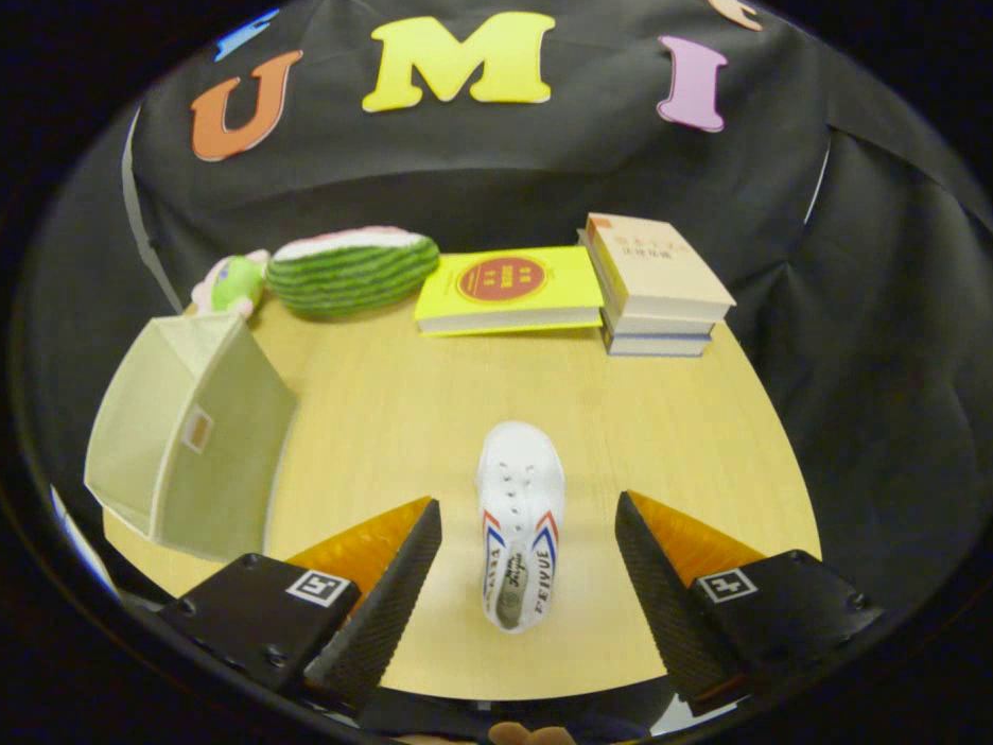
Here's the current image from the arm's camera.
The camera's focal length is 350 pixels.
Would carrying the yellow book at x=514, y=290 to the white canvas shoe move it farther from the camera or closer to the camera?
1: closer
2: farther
1

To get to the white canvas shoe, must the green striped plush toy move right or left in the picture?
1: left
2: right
2

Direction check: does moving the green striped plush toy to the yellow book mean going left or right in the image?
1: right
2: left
1

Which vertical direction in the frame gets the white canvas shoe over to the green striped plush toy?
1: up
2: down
1

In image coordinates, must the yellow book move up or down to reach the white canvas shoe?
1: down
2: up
1

